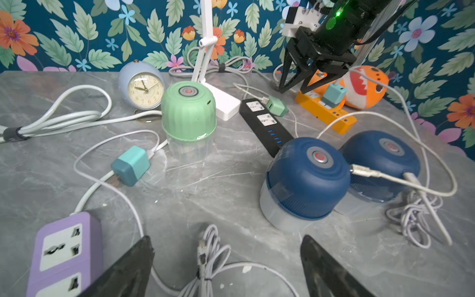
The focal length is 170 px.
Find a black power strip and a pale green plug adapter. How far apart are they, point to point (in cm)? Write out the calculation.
Black power strip: pixel (273, 135), depth ≈ 33.4 cm
Pale green plug adapter: pixel (276, 106), depth ≈ 40.2 cm
Gap in the image plane ≈ 7.5 cm
Depth gap = 40.2 - 33.4 = 6.8 cm
Distance = √(gap in the image plane² + depth gap²) = √(7.5² + 6.8²) = 10.1 cm
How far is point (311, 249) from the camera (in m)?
0.083
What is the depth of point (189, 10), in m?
0.449
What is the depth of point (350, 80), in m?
0.462
